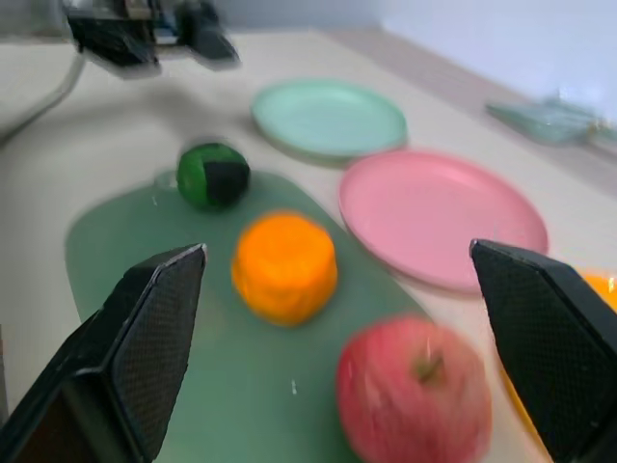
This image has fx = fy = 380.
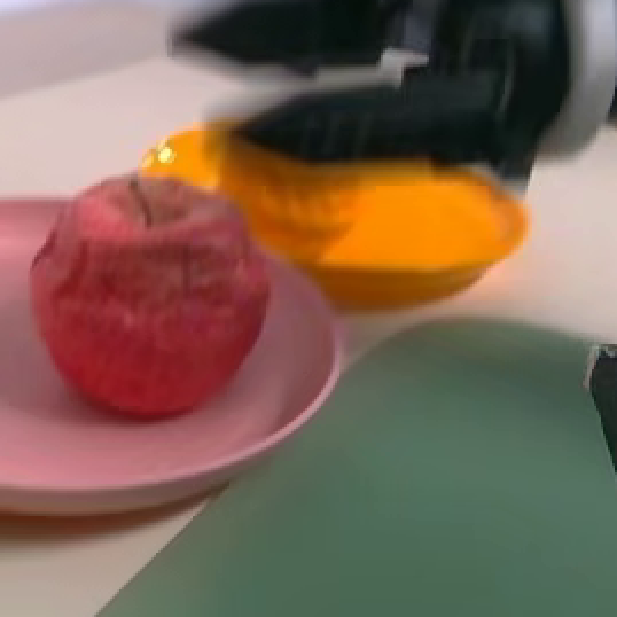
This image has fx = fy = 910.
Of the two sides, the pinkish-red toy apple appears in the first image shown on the right.
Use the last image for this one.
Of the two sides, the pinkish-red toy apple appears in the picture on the left.
